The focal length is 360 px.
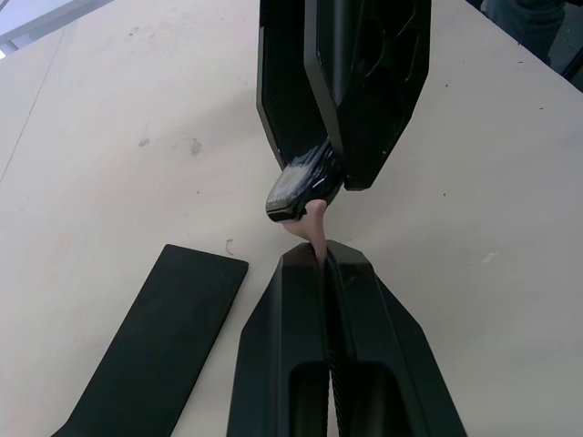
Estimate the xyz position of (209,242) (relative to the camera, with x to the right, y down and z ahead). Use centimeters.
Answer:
(-4.2, 1.3, 19.4)

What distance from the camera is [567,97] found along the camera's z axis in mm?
179

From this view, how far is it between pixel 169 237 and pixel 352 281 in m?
0.156

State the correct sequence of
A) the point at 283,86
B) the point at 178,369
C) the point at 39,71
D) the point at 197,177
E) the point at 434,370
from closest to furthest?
1. the point at 434,370
2. the point at 283,86
3. the point at 178,369
4. the point at 197,177
5. the point at 39,71

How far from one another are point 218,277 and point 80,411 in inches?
3.37

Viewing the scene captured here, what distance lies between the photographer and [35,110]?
14.39 inches

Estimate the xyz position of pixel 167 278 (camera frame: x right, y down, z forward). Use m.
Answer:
(-0.064, 0.032, 0.190)

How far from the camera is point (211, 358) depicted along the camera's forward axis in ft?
0.524

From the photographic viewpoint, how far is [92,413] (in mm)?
161

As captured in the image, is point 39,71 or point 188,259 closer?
point 188,259

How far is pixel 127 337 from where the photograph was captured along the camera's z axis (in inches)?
6.97

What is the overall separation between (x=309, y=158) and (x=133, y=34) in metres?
0.391

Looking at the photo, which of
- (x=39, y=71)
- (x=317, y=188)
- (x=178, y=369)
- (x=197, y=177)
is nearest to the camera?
(x=317, y=188)

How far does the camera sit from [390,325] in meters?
0.065

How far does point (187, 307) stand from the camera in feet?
0.579

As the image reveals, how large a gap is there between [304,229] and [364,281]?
0.069 feet

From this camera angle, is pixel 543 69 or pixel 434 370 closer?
pixel 434 370

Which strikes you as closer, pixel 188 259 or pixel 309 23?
pixel 309 23

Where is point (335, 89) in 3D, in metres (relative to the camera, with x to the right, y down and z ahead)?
(0.010, -0.028, 0.078)

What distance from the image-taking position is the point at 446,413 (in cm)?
5.5

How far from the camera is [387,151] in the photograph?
9.3cm

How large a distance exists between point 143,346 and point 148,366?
0.41 inches
